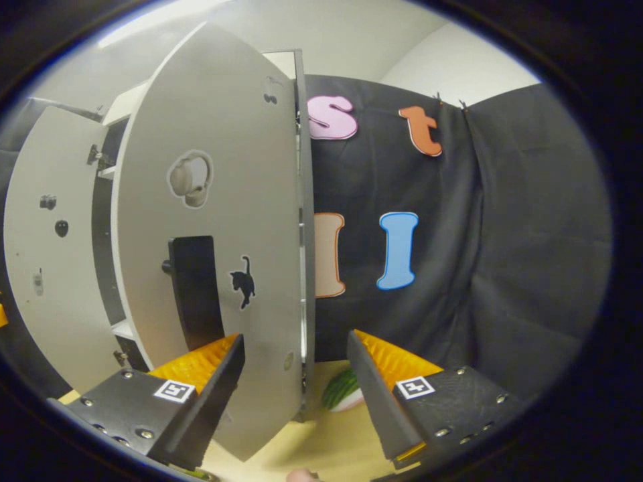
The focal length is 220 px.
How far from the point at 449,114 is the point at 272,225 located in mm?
1073

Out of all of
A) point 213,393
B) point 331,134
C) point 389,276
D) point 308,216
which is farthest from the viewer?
point 389,276

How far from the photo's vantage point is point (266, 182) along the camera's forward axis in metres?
0.225

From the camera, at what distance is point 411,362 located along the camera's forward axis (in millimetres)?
97

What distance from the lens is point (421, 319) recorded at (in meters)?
0.797

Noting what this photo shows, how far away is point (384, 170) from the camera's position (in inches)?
28.10

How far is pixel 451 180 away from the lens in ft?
2.452

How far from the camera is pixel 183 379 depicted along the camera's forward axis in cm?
6.7

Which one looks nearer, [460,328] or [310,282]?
[310,282]

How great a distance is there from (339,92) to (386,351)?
0.923 metres

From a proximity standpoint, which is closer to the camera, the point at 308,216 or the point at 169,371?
the point at 169,371

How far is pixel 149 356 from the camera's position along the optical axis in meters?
0.079

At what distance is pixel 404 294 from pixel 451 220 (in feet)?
1.248

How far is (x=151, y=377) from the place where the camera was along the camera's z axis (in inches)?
2.13

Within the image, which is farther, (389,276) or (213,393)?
(389,276)

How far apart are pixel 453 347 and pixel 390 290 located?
572 mm

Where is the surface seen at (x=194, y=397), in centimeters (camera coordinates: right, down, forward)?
(-5.1, 7.7, 5.5)

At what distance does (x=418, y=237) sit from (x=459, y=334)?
0.608 meters

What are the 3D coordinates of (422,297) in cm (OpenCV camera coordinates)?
(41.7, 25.4, 78.2)

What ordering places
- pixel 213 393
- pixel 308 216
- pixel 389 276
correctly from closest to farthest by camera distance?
pixel 213 393, pixel 308 216, pixel 389 276

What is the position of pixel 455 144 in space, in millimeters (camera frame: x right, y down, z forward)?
(616, -487, 736)

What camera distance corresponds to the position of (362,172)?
0.702 meters

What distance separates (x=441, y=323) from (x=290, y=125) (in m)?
1.009
